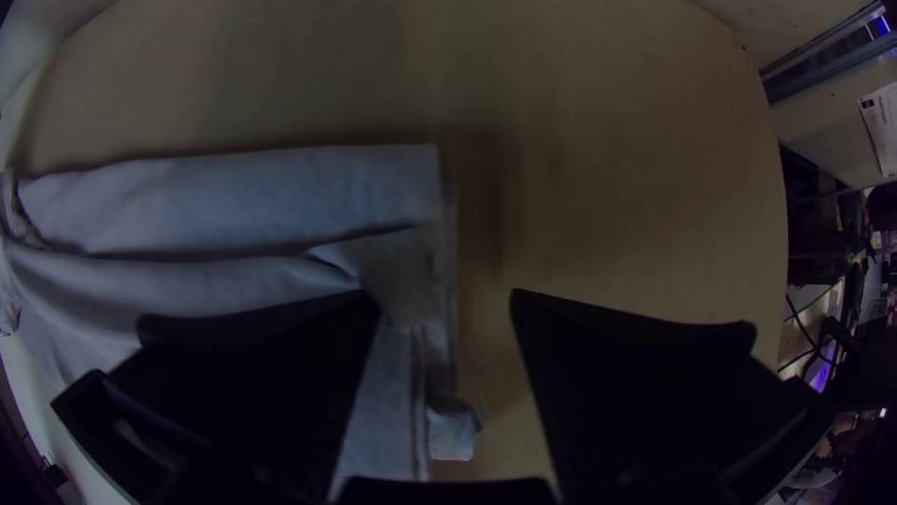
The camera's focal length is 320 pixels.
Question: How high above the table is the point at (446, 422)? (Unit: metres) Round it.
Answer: 0.02

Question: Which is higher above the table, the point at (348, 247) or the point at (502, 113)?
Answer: point at (348, 247)

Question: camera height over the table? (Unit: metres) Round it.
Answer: 0.13

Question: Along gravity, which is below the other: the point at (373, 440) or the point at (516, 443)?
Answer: point at (516, 443)

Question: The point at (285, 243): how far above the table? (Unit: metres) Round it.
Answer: 0.02

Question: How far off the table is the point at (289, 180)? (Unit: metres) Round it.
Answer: 0.02

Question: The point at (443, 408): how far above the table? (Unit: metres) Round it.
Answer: 0.02

